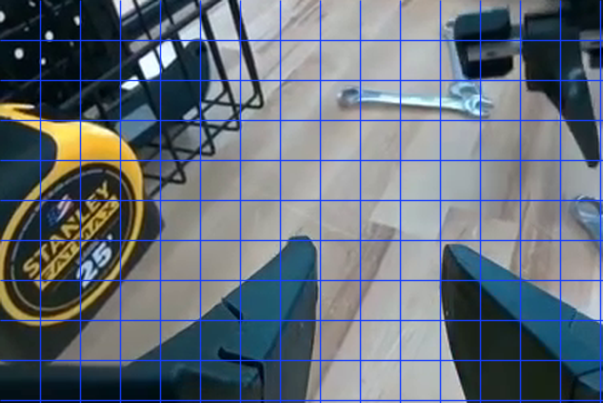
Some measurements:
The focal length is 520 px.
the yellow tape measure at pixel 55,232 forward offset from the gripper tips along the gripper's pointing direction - 6 centimetres
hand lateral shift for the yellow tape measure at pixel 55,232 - left: 10 centimetres
